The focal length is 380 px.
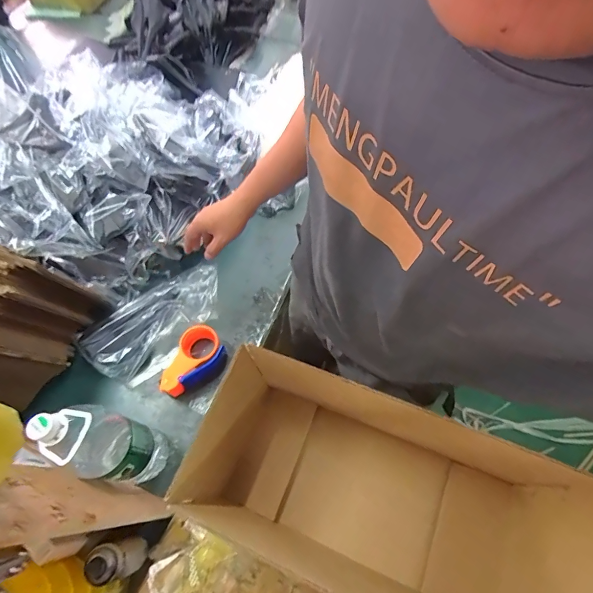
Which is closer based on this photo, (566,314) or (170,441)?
(566,314)

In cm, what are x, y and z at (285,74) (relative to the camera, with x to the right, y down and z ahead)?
(-3.6, -75.1, 128.3)

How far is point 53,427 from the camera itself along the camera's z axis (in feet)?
1.593

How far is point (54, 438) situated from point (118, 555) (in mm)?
217

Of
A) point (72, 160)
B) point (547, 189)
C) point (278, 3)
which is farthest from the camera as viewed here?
point (278, 3)

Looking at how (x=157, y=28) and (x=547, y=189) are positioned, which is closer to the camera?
(x=547, y=189)

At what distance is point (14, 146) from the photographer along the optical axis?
0.809 meters

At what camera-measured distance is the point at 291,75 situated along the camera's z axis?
1.287 m

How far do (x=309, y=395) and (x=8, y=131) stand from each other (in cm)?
87.6

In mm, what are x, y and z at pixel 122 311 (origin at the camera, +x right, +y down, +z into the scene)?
(-389, 34, 847)

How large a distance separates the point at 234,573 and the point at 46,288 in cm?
60.9

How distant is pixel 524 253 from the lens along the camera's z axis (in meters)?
0.215

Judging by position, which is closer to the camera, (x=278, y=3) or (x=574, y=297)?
(x=574, y=297)

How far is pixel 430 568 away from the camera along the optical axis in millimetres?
722

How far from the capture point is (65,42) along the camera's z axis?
1499 mm

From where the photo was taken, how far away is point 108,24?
147.6 cm

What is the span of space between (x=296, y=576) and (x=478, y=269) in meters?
0.581

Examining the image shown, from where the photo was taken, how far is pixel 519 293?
235 mm

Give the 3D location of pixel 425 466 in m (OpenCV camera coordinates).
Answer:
(0.278, 0.365, 0.816)

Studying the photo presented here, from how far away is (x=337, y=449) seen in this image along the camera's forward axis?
2.760 feet

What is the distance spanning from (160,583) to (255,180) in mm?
638

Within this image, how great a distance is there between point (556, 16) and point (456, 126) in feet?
0.398

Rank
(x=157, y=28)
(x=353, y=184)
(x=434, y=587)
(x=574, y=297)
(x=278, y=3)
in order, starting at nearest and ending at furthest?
1. (x=574, y=297)
2. (x=353, y=184)
3. (x=434, y=587)
4. (x=157, y=28)
5. (x=278, y=3)
